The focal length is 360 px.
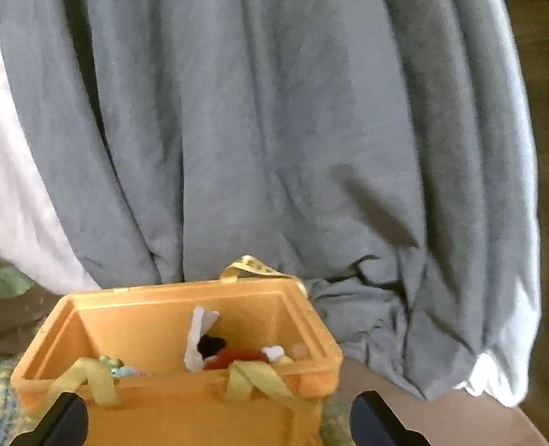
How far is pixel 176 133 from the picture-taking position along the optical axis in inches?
17.84

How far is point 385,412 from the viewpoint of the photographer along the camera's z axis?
8.4cm

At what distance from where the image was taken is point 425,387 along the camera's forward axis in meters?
0.416

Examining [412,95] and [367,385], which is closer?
[412,95]

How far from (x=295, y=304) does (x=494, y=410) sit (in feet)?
1.098

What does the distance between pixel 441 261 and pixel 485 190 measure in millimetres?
108

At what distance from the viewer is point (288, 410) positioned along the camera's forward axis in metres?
0.286

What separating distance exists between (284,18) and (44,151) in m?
0.358

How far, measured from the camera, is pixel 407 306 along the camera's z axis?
49.1cm

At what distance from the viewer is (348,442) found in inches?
13.57

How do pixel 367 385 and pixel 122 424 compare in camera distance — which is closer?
pixel 122 424

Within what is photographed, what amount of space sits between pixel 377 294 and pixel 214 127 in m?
0.333

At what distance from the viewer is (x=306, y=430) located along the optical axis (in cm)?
30.7

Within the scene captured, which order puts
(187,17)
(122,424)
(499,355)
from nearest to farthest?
(122,424)
(187,17)
(499,355)

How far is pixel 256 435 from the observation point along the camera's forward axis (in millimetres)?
291

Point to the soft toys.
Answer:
[232, 355]

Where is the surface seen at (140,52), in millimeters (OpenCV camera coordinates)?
(-155, -223, 394)

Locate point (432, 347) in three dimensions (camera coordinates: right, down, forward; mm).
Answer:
(220, 156, 432)

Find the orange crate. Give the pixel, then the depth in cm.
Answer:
(190, 428), 27.0 cm
